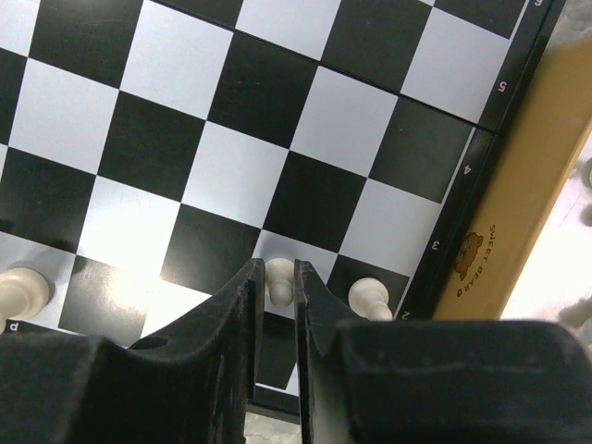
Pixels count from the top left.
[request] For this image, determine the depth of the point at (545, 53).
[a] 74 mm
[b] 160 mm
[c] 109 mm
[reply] b
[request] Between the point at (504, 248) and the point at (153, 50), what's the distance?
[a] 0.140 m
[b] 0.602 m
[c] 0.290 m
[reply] a
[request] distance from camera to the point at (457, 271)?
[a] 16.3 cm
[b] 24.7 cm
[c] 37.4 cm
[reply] a
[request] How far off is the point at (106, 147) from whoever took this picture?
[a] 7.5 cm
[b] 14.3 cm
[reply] b
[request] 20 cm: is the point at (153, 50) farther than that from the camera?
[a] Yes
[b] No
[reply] b
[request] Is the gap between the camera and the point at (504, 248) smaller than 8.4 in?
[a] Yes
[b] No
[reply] a
